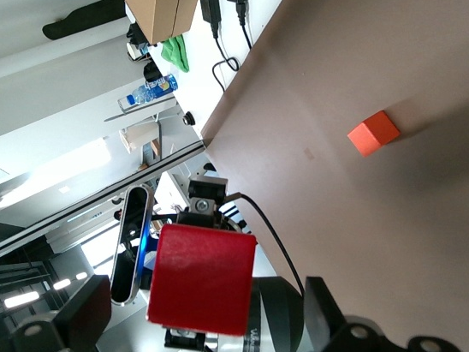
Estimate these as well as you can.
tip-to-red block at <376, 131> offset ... right: 241 millimetres, up: 68 millimetres and forward: 365 millimetres
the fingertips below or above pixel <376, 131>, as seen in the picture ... below
